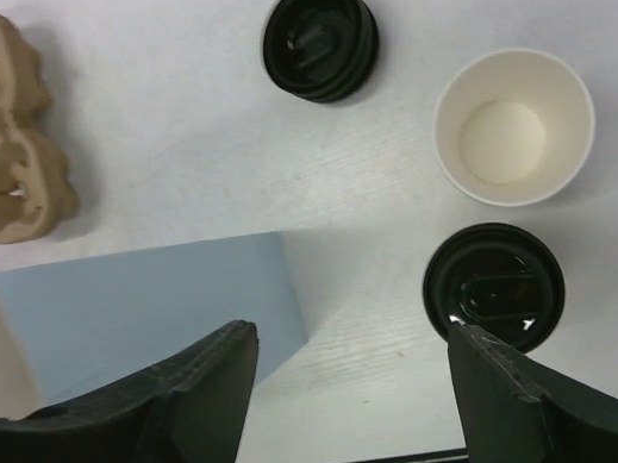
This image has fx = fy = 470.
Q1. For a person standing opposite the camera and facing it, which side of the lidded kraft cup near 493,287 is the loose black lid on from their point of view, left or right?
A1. right

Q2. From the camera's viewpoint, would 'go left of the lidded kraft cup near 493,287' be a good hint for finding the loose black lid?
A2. yes

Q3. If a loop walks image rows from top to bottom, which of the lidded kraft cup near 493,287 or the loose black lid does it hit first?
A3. the loose black lid

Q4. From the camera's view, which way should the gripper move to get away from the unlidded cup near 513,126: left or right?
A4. left

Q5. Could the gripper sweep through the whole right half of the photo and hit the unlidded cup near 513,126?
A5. yes

